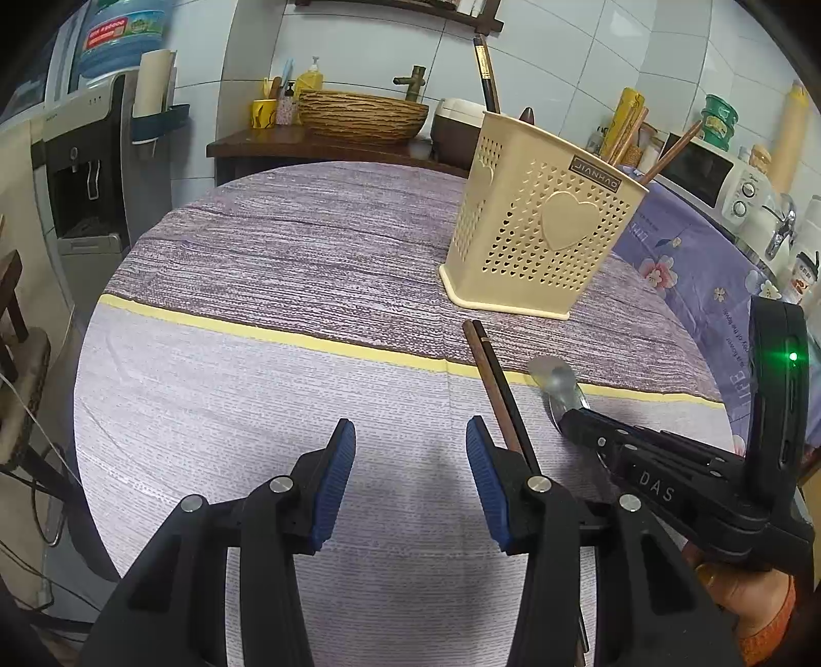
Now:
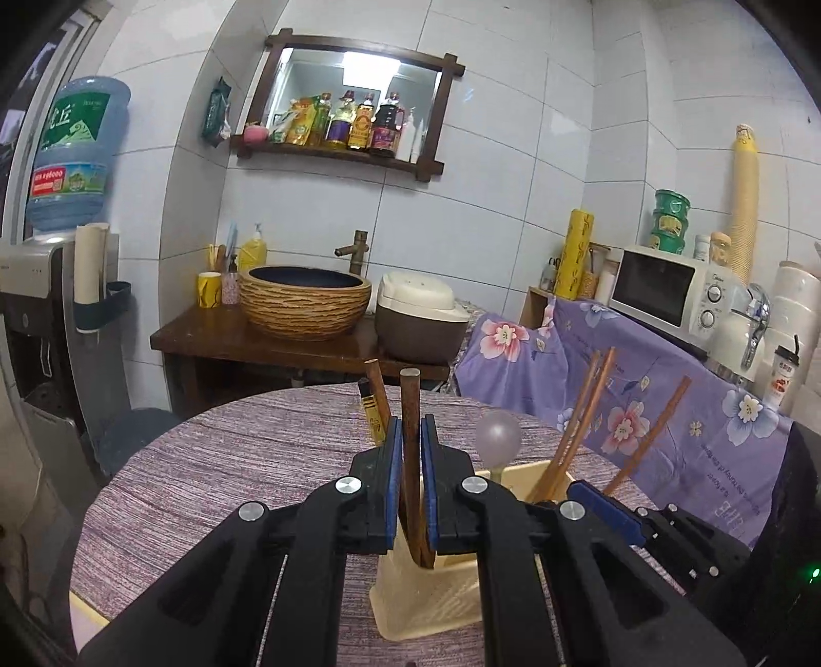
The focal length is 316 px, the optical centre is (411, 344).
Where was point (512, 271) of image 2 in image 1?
[560, 128]
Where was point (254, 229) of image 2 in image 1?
[312, 62]
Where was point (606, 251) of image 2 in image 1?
[653, 131]
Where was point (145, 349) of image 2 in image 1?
[198, 161]
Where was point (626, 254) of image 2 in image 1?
[671, 136]
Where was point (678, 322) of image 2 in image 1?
[712, 203]
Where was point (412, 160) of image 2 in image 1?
[473, 14]
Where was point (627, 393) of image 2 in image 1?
[659, 248]
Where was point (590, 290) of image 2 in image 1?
[634, 160]
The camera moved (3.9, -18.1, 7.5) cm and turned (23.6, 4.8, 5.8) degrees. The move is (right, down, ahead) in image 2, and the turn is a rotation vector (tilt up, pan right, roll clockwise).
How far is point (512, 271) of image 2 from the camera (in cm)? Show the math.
Match in image 1: (560, 128)
Lens distortion: too large to triangulate
Depth by eye ≈ 128.0 cm
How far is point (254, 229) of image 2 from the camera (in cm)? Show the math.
Match in image 1: (312, 62)
Lens distortion: too large to triangulate
Depth by eye ≈ 99.3 cm
